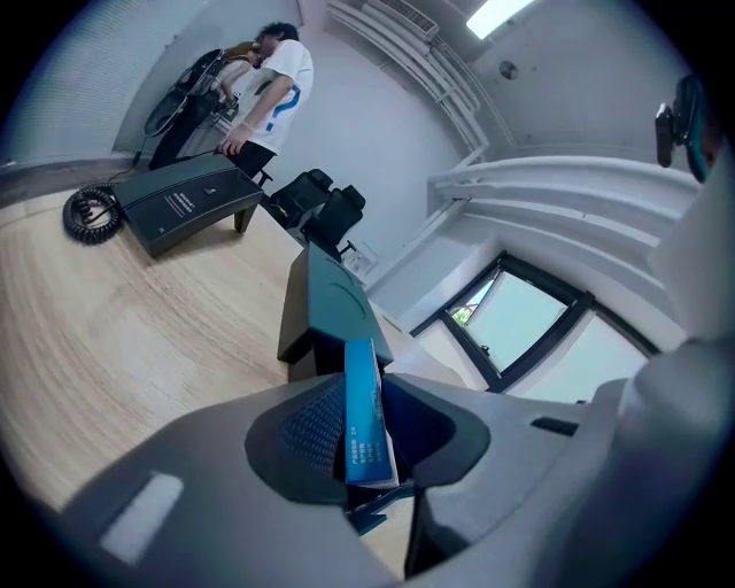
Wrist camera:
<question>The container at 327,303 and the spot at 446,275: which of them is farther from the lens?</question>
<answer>spot at 446,275</answer>
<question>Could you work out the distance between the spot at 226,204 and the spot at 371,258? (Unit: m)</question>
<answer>2.39</answer>
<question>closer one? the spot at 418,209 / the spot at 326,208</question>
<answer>spot at 326,208</answer>
